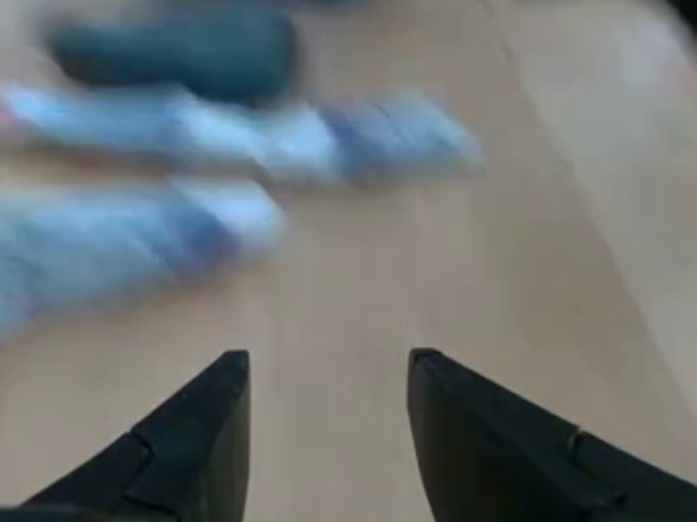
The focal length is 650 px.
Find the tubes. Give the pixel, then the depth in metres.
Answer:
(101, 229), 0.165 metres

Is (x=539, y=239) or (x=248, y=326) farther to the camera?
(x=539, y=239)

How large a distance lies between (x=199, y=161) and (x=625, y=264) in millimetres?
157

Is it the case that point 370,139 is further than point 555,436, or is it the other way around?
point 370,139

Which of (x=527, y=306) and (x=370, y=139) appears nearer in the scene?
(x=527, y=306)

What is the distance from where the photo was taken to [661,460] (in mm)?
182

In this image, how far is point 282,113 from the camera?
11.02 inches

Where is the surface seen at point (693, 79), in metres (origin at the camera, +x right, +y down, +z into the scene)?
(0.199, -0.106, 0.409)

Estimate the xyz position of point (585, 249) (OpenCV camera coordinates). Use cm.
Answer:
(8.4, -0.4, 24.9)

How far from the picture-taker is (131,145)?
224 millimetres

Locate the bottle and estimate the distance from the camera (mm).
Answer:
(181, 47), 248 mm

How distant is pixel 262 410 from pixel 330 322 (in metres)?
0.039

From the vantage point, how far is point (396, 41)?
37.0 cm

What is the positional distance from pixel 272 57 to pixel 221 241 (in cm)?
9.3

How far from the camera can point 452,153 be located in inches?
11.08

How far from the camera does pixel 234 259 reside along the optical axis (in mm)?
204

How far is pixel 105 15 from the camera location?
325 millimetres

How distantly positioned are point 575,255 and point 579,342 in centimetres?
4.5

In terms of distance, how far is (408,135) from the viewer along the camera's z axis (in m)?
0.261
